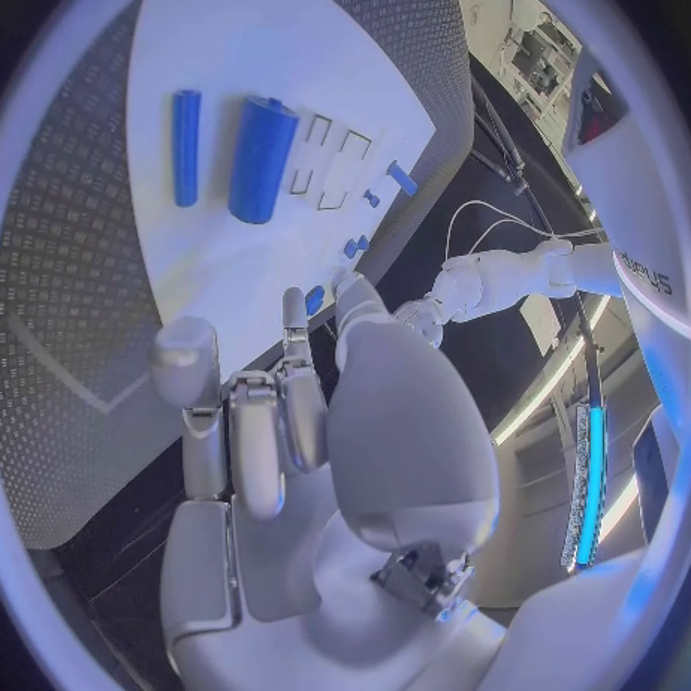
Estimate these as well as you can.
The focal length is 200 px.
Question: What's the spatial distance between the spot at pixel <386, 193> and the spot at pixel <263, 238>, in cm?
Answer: 22.8 cm

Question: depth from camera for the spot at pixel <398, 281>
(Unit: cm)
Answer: 87.3 cm

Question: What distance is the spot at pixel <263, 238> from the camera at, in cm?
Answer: 17.1 cm

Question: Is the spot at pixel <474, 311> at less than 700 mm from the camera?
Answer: yep

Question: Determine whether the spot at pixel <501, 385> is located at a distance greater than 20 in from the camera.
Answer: yep

